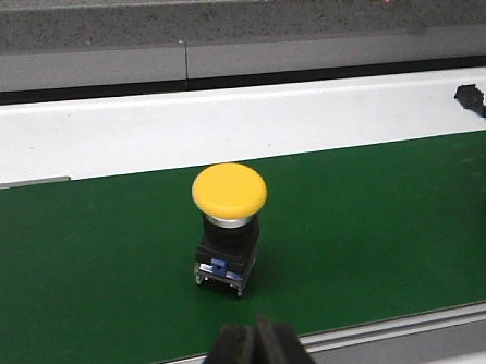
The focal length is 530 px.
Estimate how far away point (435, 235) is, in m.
0.354
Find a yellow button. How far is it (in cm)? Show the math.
Pixel: (230, 191)
Edges: (192, 191), (266, 191)
Size in the image = 266 - 192 = 74 px
Real size ≈ 3.6 cm
Distance = focal length × real size / size in the image = 530 × 3.6 / 74 = 25.8 cm
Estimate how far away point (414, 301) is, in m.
0.321
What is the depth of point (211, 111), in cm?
53.3
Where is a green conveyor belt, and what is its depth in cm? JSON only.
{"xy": [70, 282], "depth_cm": 31.8}
